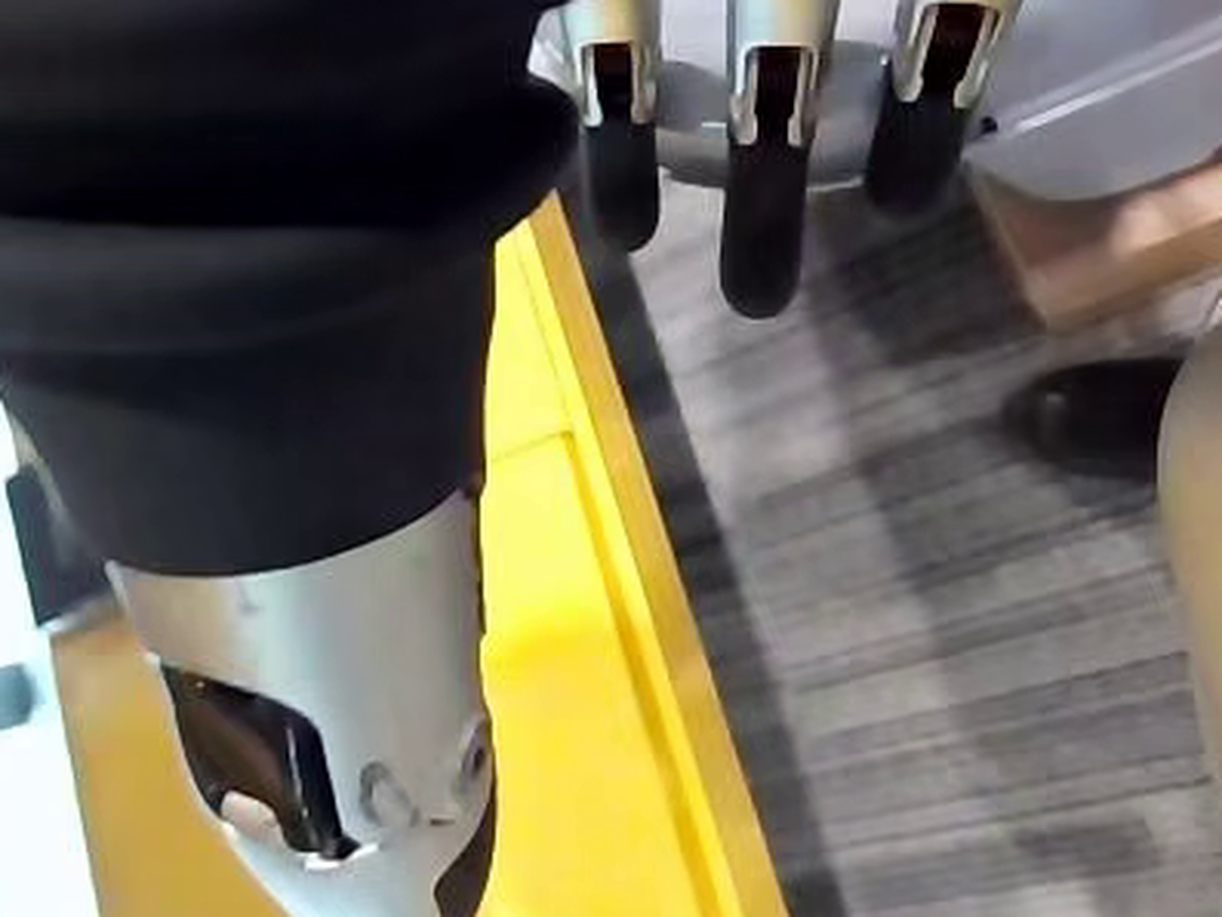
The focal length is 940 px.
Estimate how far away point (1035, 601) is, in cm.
56.4
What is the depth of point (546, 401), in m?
0.48
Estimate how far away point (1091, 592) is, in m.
0.55
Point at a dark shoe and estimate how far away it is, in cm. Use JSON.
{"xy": [1088, 416], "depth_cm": 54.5}
